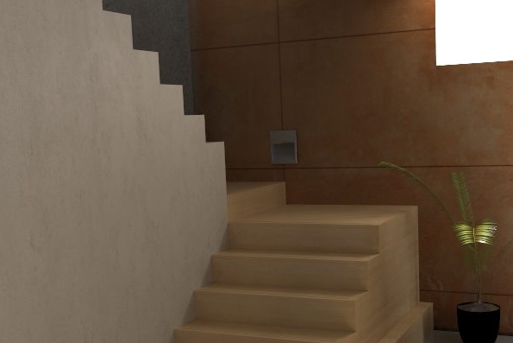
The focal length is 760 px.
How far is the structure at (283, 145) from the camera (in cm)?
602.9
